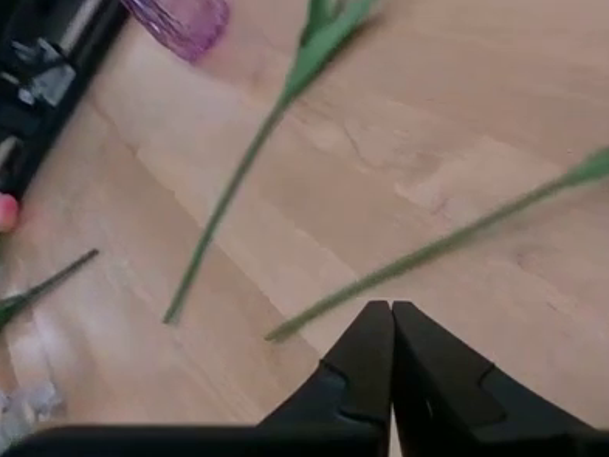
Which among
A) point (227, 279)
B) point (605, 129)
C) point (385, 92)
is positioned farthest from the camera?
point (227, 279)

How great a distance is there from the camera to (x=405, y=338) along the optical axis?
0.279 ft

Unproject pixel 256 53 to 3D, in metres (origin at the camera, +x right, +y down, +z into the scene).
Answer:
(-0.038, -0.141, 0.410)

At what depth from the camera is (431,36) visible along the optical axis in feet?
0.956

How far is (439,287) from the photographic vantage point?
234 mm

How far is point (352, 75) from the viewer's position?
32.6 cm

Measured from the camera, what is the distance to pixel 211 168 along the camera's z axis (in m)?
0.395

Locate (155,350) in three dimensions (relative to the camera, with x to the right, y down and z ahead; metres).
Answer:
(-0.104, 0.087, 0.363)

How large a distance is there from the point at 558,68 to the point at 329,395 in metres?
0.226

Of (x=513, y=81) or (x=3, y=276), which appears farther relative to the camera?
(x=3, y=276)

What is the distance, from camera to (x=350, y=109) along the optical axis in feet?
1.035

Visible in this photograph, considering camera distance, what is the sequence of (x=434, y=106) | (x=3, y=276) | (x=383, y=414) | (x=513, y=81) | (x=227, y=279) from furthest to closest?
(x=3, y=276) > (x=227, y=279) > (x=434, y=106) > (x=513, y=81) > (x=383, y=414)

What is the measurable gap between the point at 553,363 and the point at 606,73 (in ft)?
0.429

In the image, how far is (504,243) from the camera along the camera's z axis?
0.220 m

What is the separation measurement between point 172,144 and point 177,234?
0.097m

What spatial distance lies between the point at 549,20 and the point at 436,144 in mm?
82

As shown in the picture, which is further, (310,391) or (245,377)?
(245,377)

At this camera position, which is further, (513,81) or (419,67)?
(419,67)

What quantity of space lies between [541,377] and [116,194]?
0.409 m

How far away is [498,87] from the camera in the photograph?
0.249m

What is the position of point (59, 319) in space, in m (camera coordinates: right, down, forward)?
(-0.222, 0.084, 0.474)

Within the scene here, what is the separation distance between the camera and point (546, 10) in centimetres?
24.6
